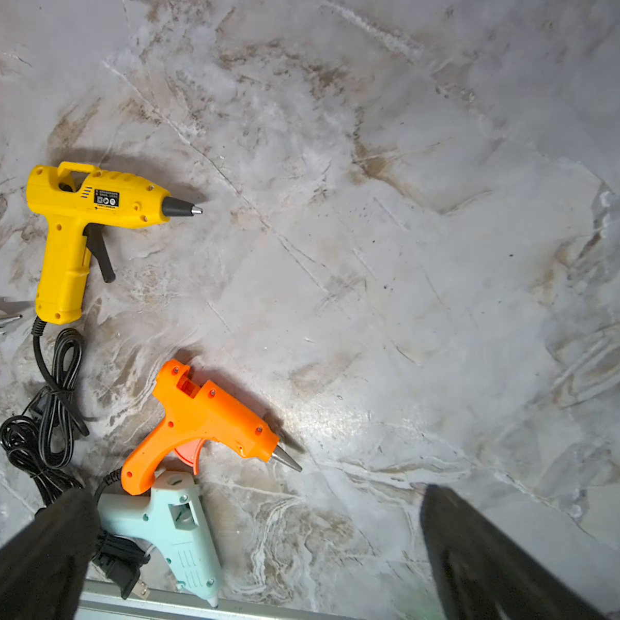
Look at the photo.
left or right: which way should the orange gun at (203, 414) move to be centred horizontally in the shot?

right

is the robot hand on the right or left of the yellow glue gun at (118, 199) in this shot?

right

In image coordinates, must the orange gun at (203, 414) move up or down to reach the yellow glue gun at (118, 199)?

up

